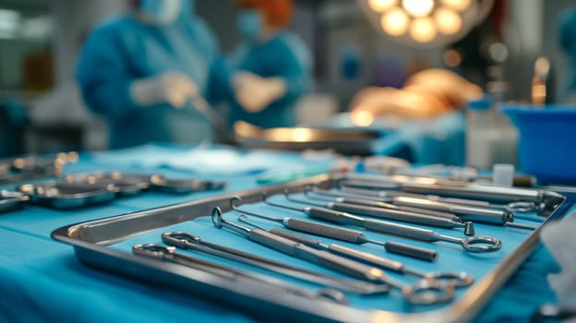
how wide is the clear plastic container at column 489, row 136, more than 5 cm?
Answer:
Yes.
Along the viewing direction, how far away is the surgical clamp with ring handle at column 336, row 261 (cm)?
Answer:
49.0 cm.
Need depth of the metal instrument handle at column 395, row 215 from the camera. Give it in cm.
Answer:
61.1 cm.
How far into the scene is the clear plastic container at column 489, row 136, counting from the camera (cm)?
Answer:
95.4 cm.
